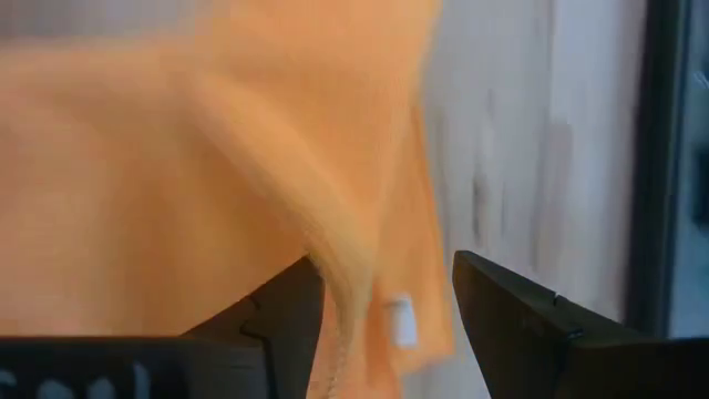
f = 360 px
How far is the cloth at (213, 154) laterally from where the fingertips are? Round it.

Estimate: 0.06 metres to the left.

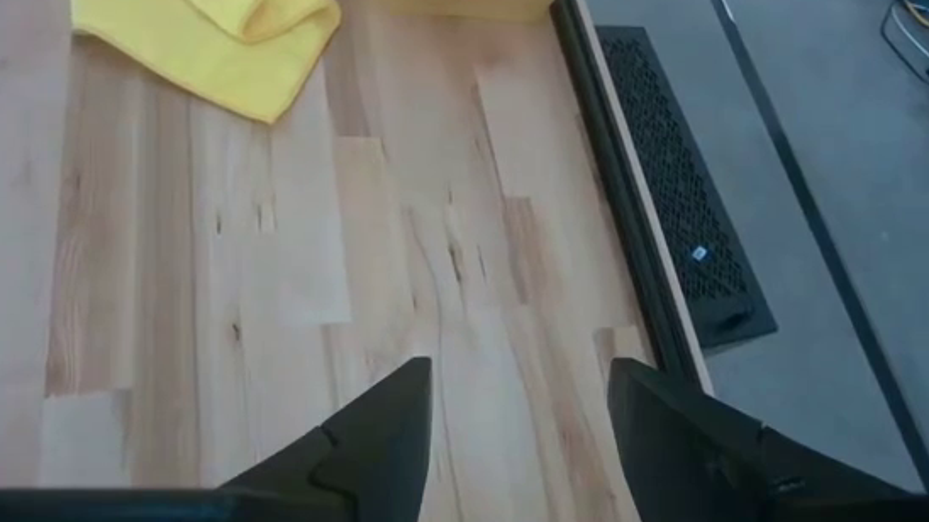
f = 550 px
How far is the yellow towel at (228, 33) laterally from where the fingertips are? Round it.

Estimate: 0.20 metres to the left.

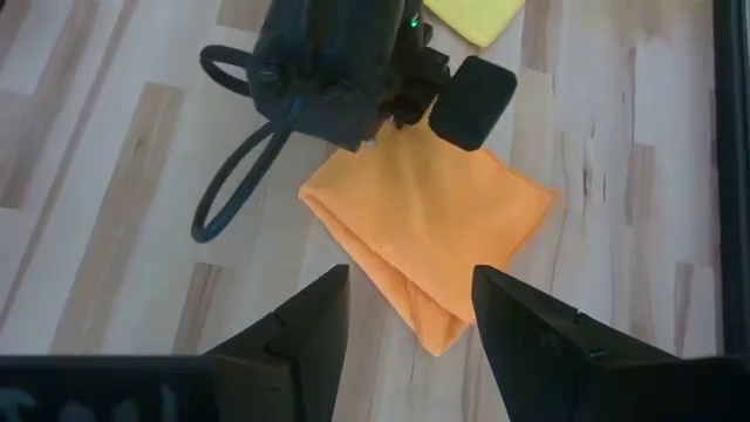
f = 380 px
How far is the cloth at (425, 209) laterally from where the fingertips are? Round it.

Estimate: 0.03 metres to the right.

